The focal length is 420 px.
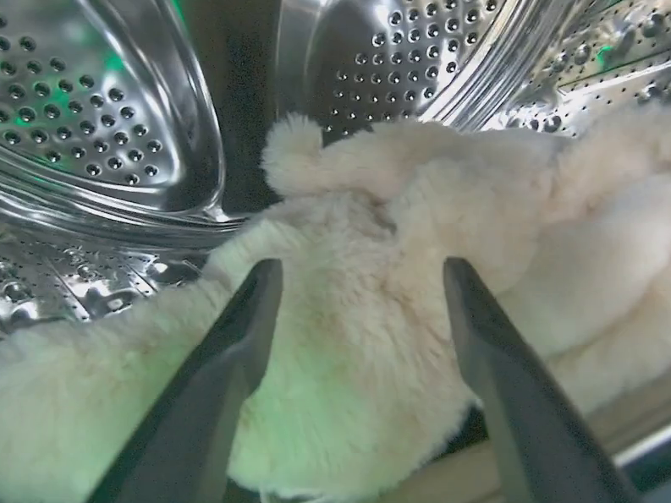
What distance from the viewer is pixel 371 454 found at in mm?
124

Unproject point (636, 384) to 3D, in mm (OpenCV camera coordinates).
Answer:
(91, 40, 117)

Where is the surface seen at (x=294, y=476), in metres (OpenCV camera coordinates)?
(-0.012, 0.065, 0.122)

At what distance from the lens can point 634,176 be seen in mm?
127

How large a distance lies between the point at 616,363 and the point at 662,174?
0.062m

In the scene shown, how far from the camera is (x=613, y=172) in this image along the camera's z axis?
13.1cm

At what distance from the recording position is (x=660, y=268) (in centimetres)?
11.6

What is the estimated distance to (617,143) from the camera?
0.429 feet

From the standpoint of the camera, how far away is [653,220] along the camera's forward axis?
117mm

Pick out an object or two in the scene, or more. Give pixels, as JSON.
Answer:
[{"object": "cream-beige plush toy", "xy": [373, 290]}]

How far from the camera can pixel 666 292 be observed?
0.114m

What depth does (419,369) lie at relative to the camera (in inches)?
4.96

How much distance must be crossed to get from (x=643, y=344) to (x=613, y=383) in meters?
0.015
